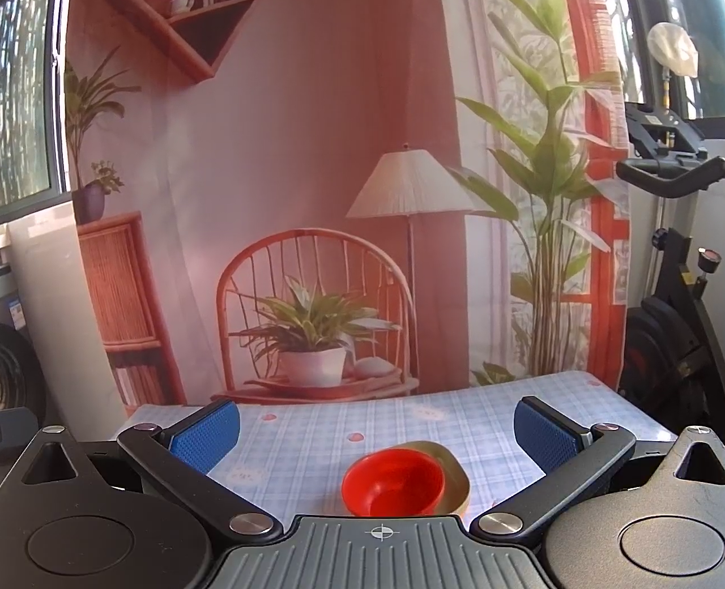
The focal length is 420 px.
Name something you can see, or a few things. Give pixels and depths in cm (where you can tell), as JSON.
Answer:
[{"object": "gold plate", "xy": [452, 471]}, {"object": "red bowl", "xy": [393, 483], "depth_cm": 51.3}, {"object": "blue checked cloth", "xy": [327, 443], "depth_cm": 68.0}, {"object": "exercise bike", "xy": [679, 302], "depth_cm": 78.0}]

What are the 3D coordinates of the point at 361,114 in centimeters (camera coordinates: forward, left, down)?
(76.1, 0.4, -34.5)

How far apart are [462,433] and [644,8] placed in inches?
61.55

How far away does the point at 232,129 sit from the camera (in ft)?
2.537

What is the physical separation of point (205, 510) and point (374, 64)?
827mm

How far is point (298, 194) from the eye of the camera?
31.80 inches

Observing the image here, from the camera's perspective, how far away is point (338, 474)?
0.597 meters

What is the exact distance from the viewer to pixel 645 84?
1.121 m

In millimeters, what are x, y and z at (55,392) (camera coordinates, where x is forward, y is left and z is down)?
(1412, 1307, 408)

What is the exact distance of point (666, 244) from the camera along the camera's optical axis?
2.671ft

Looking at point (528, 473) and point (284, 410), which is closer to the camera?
point (528, 473)

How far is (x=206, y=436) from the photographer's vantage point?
0.109 m

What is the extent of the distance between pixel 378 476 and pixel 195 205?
0.633 metres

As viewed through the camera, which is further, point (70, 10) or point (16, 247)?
point (16, 247)

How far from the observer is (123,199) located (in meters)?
0.809

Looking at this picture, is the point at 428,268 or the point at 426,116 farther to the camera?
the point at 428,268

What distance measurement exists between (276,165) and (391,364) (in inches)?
19.02

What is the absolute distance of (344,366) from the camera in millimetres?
914
